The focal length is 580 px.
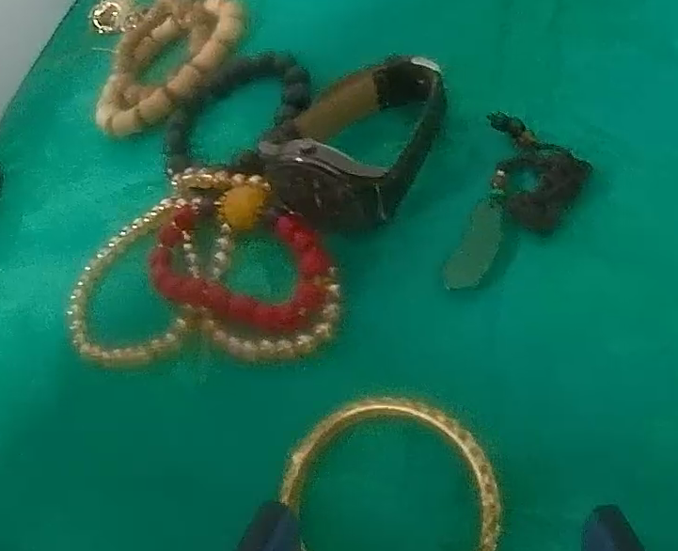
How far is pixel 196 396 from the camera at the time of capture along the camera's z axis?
0.657ft

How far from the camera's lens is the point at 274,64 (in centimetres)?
25.3

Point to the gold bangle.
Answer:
(393,518)

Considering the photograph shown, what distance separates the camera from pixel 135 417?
207mm

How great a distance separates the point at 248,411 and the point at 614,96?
172 mm

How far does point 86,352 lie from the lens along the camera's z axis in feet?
0.752

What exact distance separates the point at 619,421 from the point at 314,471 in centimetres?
9.3

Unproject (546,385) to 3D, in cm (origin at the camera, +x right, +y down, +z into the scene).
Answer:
(6.0, 3.1, 15.7)

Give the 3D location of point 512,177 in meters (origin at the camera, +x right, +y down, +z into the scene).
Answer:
(0.057, -0.034, 0.189)

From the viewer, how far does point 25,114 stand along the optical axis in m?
0.348

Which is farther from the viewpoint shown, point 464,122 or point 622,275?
point 464,122

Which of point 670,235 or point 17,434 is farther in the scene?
point 17,434

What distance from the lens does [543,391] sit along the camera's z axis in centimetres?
15.7

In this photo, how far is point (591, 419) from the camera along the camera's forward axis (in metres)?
0.148

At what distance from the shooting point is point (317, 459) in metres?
0.174

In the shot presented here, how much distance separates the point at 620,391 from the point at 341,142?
0.451 feet

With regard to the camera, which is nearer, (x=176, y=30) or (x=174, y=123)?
(x=174, y=123)

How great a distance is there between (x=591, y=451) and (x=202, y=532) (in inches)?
5.06
